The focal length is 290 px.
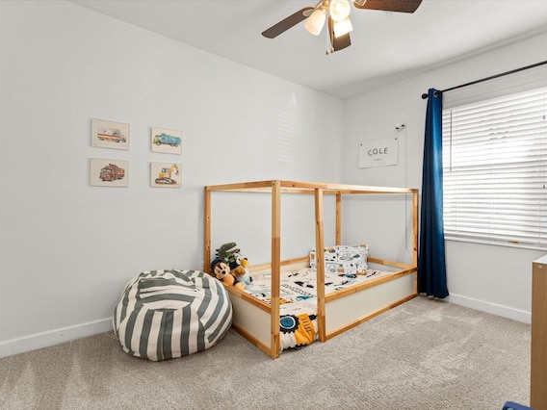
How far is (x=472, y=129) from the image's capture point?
278 centimetres

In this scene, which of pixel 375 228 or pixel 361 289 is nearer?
pixel 361 289

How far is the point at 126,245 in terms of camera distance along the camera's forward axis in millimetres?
2197

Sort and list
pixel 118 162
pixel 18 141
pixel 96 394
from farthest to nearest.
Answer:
pixel 118 162
pixel 18 141
pixel 96 394

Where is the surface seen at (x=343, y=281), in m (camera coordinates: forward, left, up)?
(2.95, -0.70, -0.77)

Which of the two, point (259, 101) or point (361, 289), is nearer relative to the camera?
point (361, 289)

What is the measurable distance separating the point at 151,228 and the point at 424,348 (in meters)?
2.16

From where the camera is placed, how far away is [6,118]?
1757 mm

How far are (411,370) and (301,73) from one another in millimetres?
2737

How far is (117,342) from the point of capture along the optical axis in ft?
6.48

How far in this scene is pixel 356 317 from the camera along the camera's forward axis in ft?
7.83

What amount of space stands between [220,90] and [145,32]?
0.73 meters

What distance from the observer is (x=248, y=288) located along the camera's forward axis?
8.44 feet

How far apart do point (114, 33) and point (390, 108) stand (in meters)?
2.83

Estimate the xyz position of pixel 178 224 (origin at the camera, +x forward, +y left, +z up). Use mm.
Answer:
(2457, 813, -168)

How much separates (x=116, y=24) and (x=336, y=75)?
2.09 m

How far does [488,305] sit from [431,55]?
2303 mm

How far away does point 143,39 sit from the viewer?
2.25 metres

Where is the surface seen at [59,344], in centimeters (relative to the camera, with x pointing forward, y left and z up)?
(193, 146, -95)

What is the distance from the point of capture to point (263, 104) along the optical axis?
3025mm

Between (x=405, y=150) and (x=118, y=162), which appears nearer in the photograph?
(x=118, y=162)

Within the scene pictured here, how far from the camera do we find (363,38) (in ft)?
7.82

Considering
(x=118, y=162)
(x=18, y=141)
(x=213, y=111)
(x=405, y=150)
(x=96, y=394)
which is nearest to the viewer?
(x=96, y=394)
